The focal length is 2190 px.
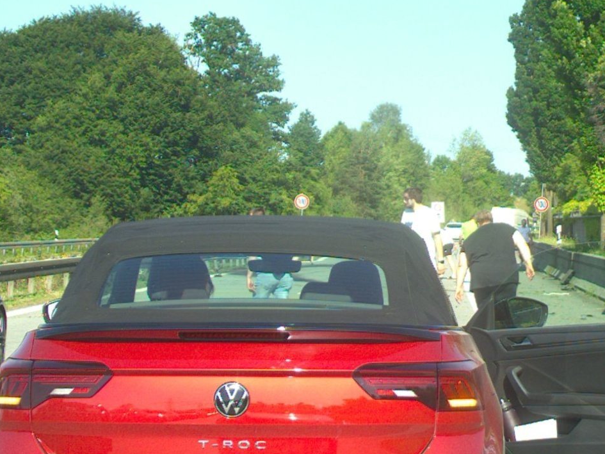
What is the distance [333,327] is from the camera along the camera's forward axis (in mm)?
6894

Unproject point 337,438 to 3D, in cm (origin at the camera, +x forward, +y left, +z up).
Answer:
(685, -11, -66)

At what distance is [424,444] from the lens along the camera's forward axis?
6.83 meters

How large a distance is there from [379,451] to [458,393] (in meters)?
0.36

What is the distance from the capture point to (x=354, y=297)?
23.4ft

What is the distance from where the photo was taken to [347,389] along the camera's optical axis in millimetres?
6851

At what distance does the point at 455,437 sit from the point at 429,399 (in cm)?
16

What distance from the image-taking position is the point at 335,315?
705 cm

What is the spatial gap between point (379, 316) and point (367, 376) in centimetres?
48

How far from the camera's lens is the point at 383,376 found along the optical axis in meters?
6.87

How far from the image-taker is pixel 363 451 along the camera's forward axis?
6860mm

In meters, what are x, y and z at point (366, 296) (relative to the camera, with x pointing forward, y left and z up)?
(6.96, -0.20, -0.22)

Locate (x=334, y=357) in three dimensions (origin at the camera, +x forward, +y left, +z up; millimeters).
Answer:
(6903, -100, -408)

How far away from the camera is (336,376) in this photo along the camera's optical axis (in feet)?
22.6

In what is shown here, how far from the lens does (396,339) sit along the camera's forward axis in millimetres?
7128
